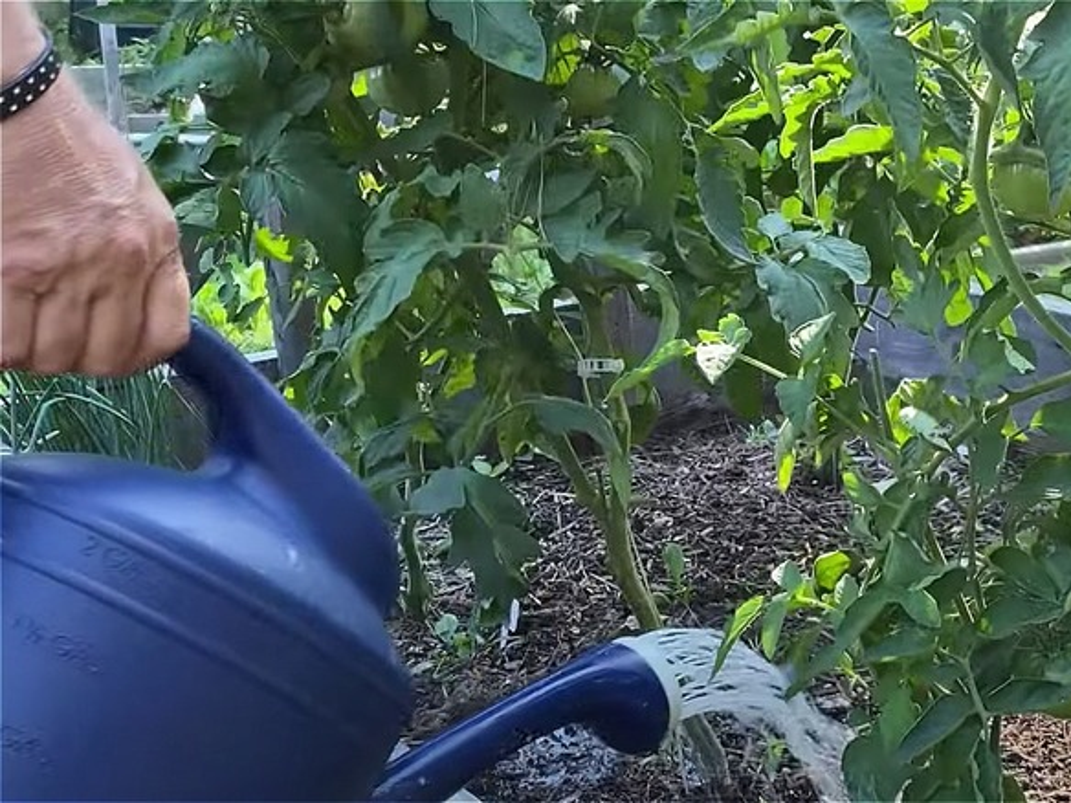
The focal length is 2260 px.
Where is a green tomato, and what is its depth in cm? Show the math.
Location: (1026, 184)
Opposite edges: (993, 153), (1062, 215)
Size in the image = sqrt((1062 - 993)**2 + (215 - 153)**2) = 93 px
Real size ~ 5.6 cm
Depth = focal length * real size / size in the image = 2260 * 5.6 / 93 = 136.1 cm
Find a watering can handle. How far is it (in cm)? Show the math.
Location: (287, 459)
Opposite edges: (191, 327), (397, 587)
Size in the image = sqrt((397 - 191)**2 + (587 - 327)**2) = 332 px
Real size ~ 17.6 cm
Depth = focal length * real size / size in the image = 2260 * 17.6 / 332 = 119.8 cm
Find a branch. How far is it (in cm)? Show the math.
Location: (998, 231)
Opposite edges: (983, 92), (1068, 352)
Size in the image = sqrt((1068 - 983)**2 + (352 - 92)**2) = 274 px
Real size ~ 15.9 cm
Depth = focal length * real size / size in the image = 2260 * 15.9 / 274 = 131.1 cm
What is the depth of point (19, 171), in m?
1.114
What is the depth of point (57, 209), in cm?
112.4
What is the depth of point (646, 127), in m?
1.418
